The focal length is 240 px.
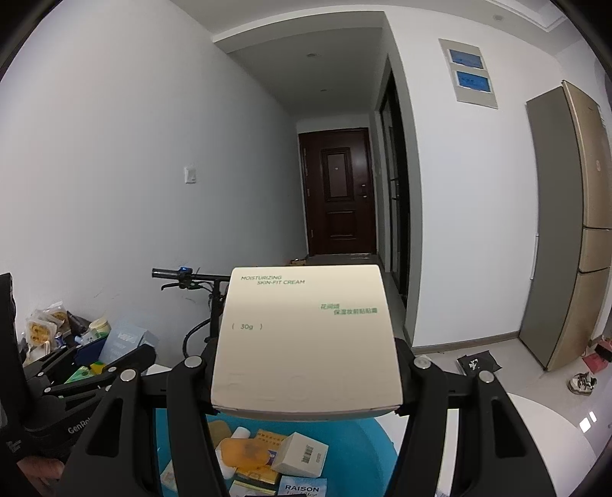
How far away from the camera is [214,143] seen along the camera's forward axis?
1.375 meters

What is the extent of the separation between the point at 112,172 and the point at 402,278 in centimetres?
254.1

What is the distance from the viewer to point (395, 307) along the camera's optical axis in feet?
6.977

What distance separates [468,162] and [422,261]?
671 mm

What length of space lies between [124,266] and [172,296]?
33.5 cm

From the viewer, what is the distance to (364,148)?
11.769 feet

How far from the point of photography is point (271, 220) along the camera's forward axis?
250.3cm

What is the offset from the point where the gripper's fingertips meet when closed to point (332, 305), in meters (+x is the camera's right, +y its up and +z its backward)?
(0.009, 0.018, 0.046)

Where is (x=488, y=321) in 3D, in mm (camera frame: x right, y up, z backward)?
(1315, -473, -1252)

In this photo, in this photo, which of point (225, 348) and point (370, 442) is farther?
point (370, 442)

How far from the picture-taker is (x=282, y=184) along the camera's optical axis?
114.64 inches

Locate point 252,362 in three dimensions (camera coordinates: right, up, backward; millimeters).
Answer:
(-17, -35, -70)

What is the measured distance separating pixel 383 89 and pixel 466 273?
193.1 centimetres

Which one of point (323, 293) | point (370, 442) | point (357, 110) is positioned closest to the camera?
point (323, 293)

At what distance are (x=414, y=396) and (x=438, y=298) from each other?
150.1 cm

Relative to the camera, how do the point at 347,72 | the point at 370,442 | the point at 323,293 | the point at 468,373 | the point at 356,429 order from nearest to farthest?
the point at 323,293 → the point at 370,442 → the point at 356,429 → the point at 468,373 → the point at 347,72

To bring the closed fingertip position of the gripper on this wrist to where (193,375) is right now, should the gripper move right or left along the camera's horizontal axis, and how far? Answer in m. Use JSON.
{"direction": "left", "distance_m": 0.039}

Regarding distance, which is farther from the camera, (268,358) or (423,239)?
(423,239)

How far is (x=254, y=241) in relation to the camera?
6.789 feet

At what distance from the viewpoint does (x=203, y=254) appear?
4.325 feet

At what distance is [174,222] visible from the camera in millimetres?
1063

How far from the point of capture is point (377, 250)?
4.001 meters

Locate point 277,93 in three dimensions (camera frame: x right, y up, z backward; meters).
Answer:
(-0.354, 2.077, -2.482)

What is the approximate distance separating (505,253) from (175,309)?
1973mm

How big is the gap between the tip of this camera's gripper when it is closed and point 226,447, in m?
0.252

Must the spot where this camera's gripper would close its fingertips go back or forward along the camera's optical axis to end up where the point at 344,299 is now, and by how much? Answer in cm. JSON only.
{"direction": "back", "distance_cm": 4.4}
